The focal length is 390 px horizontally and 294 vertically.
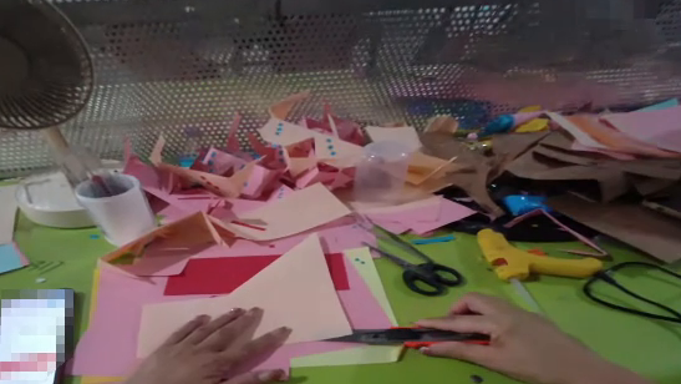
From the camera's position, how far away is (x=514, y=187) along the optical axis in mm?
637

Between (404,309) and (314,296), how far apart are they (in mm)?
95

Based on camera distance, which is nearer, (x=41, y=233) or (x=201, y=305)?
(x=201, y=305)

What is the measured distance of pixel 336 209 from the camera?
0.561m

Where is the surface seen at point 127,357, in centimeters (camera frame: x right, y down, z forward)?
(-19.8, 19.7, 30.4)

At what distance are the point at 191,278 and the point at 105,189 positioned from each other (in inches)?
6.72

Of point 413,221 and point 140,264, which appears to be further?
point 413,221

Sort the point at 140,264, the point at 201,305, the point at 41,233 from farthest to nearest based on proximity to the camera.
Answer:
the point at 41,233 > the point at 140,264 > the point at 201,305

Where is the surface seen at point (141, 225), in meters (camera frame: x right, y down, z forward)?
(-0.241, 0.048, 0.455)

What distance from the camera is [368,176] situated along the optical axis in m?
0.641

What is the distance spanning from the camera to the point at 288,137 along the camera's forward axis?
0.609 meters

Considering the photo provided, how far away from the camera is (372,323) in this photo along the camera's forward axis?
367mm

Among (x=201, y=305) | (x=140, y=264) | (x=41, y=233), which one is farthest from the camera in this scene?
(x=41, y=233)

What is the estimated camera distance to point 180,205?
1.787 ft

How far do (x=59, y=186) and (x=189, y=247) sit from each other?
260 millimetres

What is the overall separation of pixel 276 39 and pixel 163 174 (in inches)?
63.92

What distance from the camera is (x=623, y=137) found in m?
0.790

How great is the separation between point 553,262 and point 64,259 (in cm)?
58.4

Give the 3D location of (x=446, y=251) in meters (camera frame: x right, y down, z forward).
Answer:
(0.131, 0.097, 0.501)

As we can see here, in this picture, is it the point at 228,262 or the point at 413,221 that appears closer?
the point at 228,262

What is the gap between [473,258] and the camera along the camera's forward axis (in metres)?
0.490

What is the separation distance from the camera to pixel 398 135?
73.9 centimetres

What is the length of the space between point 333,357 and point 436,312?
13.1 centimetres
